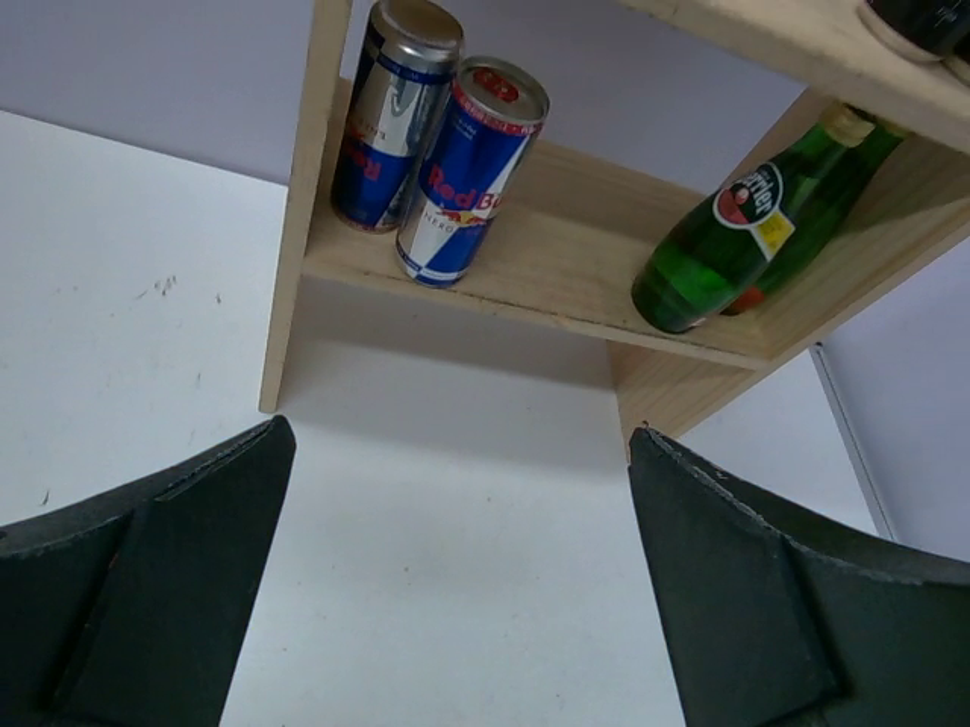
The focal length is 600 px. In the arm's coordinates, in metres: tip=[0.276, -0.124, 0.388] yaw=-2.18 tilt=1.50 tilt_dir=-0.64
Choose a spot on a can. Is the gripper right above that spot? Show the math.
Can: pixel (496, 109)
Where the gripper would land: (279, 660)
Offset right in the picture ≈ 0.022 m
Offset up in the picture ≈ 0.199 m
Picture right, in the arm's axes = (cos(yaw), sin(yaw)) = (cos(-2.18), sin(-2.18)) = (-0.572, -0.820)
Picture up, in the arm's axes = (-sin(yaw), cos(yaw)) = (0.820, -0.572)
Move = offset right × picture right + offset up × picture up = 0.022 × (-0.572, -0.820) + 0.199 × (0.820, -0.572) = (0.151, -0.132) m
Target = tip + move = (0.276, -0.124) + (0.151, -0.132) = (0.427, -0.256) m
Length of the move = √(0.151² + (-0.132)²) = 0.201 m
Lined up (within 0.02 m)? 0.201 ≥ 0.02, so no
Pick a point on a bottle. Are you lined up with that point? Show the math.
Bottle: pixel (722, 246)
Where the gripper would land: (279, 660)
Offset right in the picture ≈ 0.200 m
Offset up in the picture ≈ 0.216 m
Picture right, in the arm's axes = (cos(yaw), sin(yaw)) = (cos(-2.18), sin(-2.18)) = (-0.572, -0.820)
Picture up, in the arm's axes = (-sin(yaw), cos(yaw)) = (0.820, -0.572)
Move = offset right × picture right + offset up × picture up = 0.200 × (-0.572, -0.820) + 0.216 × (0.820, -0.572) = (0.063, -0.288) m
Target = tip + move = (0.276, -0.124) + (0.063, -0.288) = (0.339, -0.412) m
Length of the move = √(0.063² + (-0.288)²) = 0.295 m
Lined up (within 0.02 m)? 0.295 ≥ 0.02, so no
